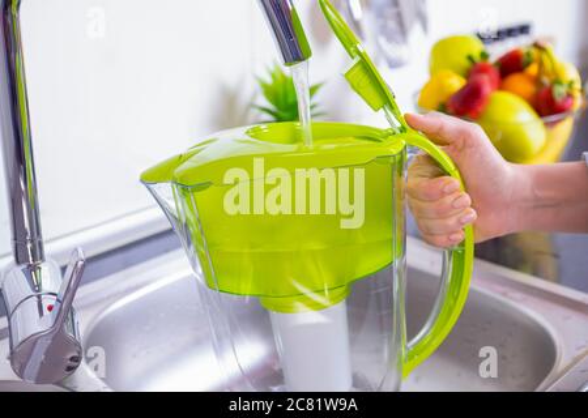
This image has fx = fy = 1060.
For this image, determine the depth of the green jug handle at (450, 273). 854 mm
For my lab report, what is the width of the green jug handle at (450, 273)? 21 mm
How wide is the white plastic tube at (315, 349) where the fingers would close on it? 53 mm
